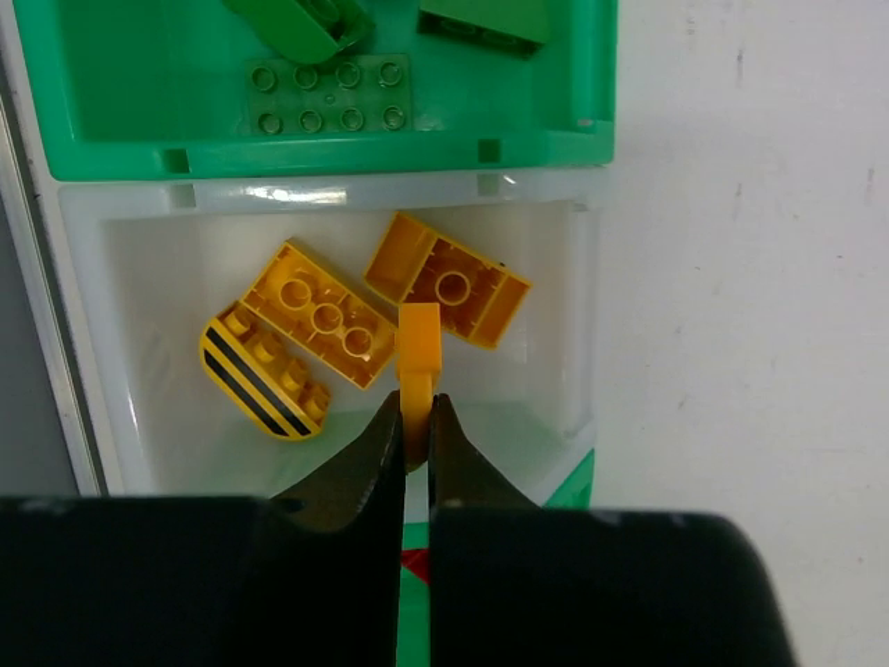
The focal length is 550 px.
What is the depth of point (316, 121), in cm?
21.2
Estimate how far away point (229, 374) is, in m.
0.217
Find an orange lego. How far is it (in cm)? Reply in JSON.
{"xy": [418, 264], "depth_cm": 19.9}
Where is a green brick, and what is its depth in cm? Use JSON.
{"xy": [359, 93], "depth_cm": 21.0}
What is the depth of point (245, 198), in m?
0.158
